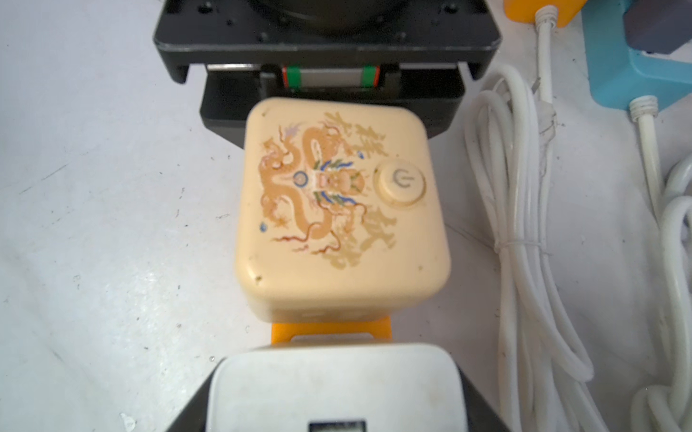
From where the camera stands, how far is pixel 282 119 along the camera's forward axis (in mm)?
85

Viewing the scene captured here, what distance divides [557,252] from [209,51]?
0.673ft

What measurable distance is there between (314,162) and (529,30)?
0.778ft

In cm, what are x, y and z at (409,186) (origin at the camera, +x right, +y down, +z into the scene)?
(1.6, -0.7, 8.2)

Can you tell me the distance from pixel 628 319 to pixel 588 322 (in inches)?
0.94

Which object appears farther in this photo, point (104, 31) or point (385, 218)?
point (104, 31)

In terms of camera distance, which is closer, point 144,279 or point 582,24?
point 144,279

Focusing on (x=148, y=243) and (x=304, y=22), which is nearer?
(x=304, y=22)

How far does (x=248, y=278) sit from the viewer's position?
71mm

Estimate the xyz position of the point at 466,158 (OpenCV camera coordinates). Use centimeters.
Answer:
(7.6, -3.5, 20.5)

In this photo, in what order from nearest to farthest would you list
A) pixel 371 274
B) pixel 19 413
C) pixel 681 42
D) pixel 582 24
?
pixel 371 274 < pixel 19 413 < pixel 681 42 < pixel 582 24

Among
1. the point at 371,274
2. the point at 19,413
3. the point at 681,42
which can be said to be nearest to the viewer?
the point at 371,274

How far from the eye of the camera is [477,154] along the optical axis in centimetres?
20.2

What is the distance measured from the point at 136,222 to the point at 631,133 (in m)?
0.317

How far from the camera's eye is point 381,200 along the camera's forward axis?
81 mm

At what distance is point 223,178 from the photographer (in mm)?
189

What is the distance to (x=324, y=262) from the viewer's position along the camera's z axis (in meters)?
0.074

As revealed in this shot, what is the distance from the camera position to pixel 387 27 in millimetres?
95

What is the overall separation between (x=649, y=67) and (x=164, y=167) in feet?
0.972

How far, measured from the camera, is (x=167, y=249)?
0.583ft

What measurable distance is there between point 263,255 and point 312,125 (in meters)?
0.035

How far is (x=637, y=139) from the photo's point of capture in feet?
0.714

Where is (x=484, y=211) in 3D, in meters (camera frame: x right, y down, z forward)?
(0.083, -0.003, 0.198)
